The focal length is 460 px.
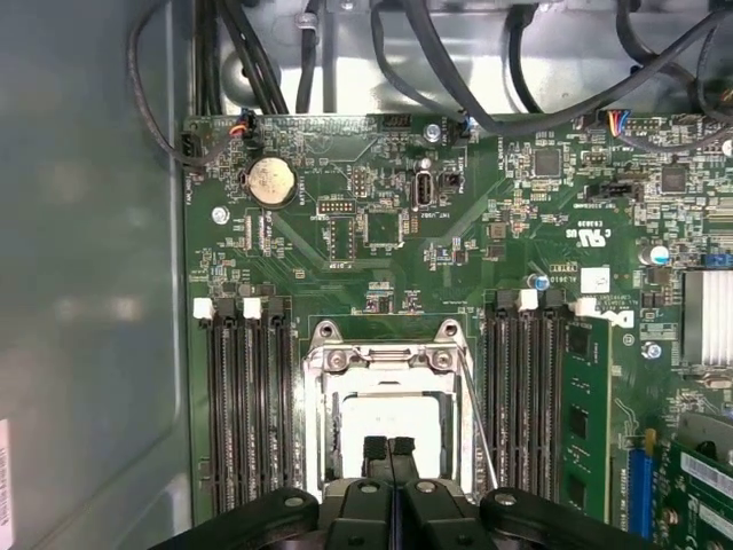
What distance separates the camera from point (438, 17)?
21.3 cm

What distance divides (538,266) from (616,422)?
0.081 metres

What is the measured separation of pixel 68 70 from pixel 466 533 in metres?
0.154

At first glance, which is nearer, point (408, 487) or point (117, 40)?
point (408, 487)

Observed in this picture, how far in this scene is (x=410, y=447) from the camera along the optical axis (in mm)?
149

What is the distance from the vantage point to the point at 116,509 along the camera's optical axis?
149 millimetres

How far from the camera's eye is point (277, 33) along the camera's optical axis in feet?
0.709

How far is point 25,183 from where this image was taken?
0.358 feet

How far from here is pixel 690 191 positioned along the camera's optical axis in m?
0.204

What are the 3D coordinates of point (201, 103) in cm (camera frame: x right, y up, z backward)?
(-7.7, 8.3, -21.2)

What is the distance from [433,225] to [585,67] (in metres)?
0.108

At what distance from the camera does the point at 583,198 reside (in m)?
0.204

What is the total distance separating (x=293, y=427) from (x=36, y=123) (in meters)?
0.149

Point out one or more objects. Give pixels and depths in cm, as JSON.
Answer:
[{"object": "motherboard", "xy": [345, 258], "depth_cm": 20.4}, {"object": "cpu cover", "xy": [330, 418], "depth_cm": 20.4}]

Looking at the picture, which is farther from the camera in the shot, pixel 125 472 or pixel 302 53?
pixel 302 53

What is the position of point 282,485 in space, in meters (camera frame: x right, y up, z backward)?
(-0.037, -0.093, -0.205)

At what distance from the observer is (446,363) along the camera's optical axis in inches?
7.84

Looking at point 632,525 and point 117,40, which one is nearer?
point 117,40
